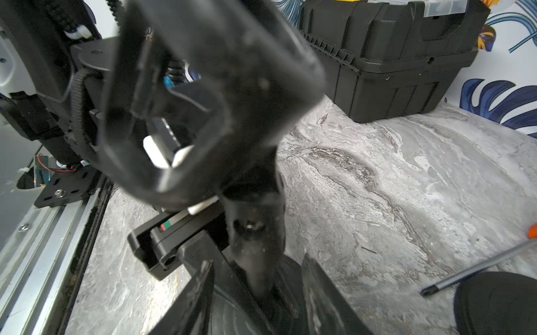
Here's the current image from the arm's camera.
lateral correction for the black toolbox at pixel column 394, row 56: 8.7 inches to the right
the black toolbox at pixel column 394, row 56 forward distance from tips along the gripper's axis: 11.5 inches
